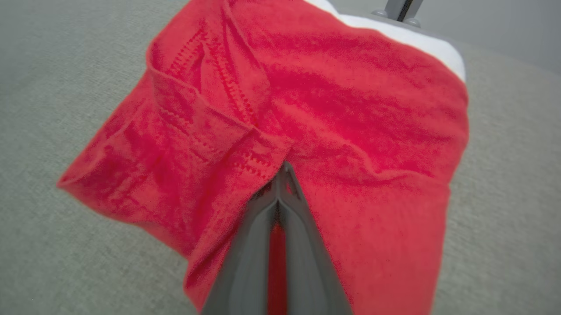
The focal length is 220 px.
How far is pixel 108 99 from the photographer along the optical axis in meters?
0.152

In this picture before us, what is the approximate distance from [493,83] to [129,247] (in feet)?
1.006

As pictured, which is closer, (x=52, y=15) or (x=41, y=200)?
(x=41, y=200)

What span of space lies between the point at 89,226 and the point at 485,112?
0.924 ft

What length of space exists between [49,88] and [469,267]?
302 millimetres

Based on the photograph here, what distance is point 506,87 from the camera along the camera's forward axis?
0.186m

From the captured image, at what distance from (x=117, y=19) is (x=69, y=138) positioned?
0.497 ft

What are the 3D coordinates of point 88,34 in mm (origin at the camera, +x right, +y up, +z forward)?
(-184, 116, 195)

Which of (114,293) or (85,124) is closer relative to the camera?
(114,293)

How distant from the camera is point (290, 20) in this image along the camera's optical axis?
0.365 ft

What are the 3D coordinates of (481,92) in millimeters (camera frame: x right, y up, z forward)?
(174, 54, 178)

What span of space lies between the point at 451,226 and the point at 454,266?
21 millimetres

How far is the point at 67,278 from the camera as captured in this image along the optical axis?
9.9cm

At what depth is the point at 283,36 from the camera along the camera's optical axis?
0.360 ft

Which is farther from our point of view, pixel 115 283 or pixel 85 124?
pixel 85 124

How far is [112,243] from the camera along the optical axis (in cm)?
10.6

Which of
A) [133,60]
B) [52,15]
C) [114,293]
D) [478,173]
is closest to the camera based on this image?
[114,293]

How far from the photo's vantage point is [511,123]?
160 millimetres

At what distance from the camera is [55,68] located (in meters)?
0.169

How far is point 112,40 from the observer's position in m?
0.190

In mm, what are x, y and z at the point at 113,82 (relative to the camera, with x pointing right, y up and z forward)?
(-129, 57, 161)

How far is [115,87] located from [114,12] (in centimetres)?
13.0

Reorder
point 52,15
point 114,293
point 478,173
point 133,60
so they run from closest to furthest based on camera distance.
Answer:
point 114,293
point 478,173
point 133,60
point 52,15
